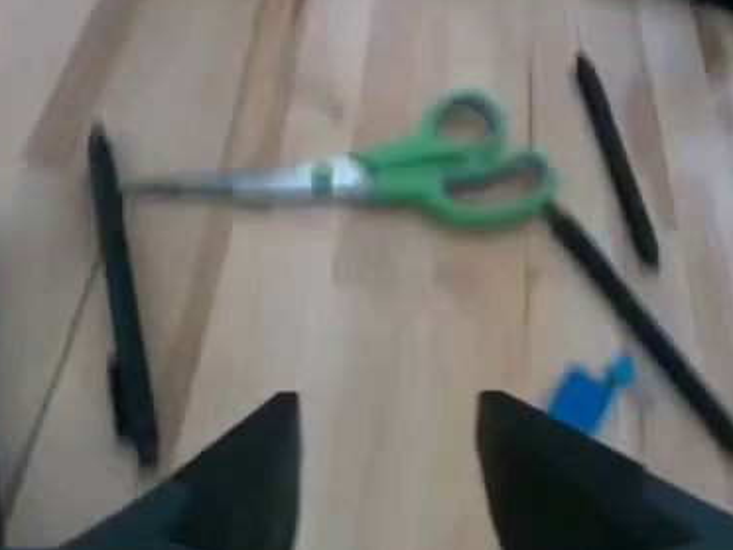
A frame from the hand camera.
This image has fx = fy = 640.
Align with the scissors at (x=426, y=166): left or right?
right
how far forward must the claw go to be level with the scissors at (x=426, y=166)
20 centimeters
